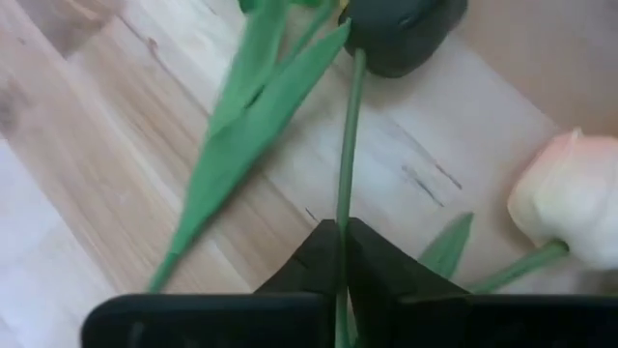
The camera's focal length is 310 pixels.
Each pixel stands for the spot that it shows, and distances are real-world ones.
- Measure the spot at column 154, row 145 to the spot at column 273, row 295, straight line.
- Around 11.9 centimeters.
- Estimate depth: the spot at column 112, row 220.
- Close to 13.1 centimeters.
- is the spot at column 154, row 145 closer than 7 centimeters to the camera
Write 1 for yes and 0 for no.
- 0
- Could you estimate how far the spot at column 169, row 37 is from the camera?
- Depth: 14.1 centimeters.
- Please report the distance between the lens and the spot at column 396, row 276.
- The depth is 6.5 centimeters.
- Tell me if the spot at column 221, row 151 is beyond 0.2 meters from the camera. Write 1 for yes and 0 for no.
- 0
